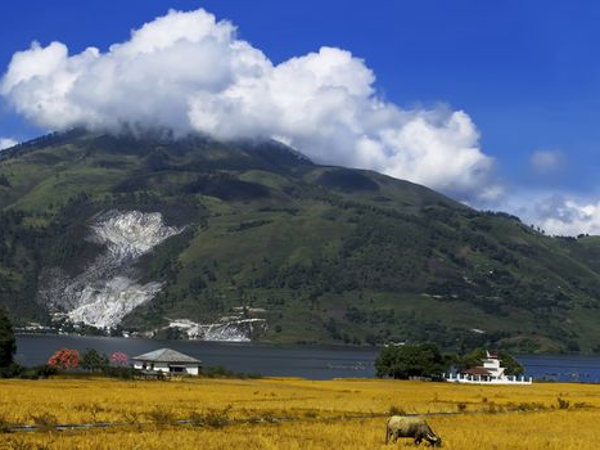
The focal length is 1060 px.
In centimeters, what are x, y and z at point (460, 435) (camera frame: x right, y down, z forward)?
(743, 980, 5078)

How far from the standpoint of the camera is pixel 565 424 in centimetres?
6147

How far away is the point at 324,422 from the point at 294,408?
40.8ft

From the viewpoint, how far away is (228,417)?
191 feet

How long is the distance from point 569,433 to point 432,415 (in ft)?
43.8

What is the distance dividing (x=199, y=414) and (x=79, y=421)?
808 centimetres

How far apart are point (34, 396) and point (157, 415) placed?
25.1m

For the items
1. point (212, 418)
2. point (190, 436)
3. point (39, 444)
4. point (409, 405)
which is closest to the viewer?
point (39, 444)

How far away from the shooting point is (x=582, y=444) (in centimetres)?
4755

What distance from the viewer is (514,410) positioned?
76545mm

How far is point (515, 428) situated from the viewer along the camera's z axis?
188ft

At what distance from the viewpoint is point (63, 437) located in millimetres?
40596

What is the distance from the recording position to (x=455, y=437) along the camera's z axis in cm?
4938

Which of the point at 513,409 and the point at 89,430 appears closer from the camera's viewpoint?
the point at 89,430

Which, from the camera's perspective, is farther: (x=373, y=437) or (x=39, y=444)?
(x=373, y=437)

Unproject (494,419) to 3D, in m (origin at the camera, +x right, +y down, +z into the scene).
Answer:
(11.48, 11.61, 65.11)

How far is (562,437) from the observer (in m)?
51.0

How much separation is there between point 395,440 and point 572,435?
40.0 ft

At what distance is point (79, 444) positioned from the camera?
125ft

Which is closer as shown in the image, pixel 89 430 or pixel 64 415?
pixel 89 430

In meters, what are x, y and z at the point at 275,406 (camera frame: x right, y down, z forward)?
(-1.67, 12.21, 71.74)

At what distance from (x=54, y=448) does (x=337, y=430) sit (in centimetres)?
1822

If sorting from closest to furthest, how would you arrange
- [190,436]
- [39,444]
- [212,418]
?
[39,444] < [190,436] < [212,418]
